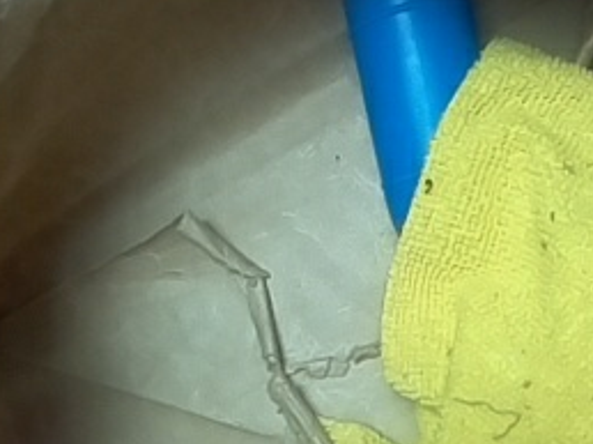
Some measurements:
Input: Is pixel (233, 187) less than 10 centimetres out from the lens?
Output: Nope
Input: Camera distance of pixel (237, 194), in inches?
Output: About 9.4 inches.
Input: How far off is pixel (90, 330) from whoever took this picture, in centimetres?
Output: Around 24.3 centimetres.
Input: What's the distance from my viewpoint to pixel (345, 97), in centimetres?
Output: I'd say 23.3 centimetres.
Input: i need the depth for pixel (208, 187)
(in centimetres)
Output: Looks like 24.0 centimetres.
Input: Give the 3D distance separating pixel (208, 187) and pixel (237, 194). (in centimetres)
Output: Approximately 1.0 centimetres.
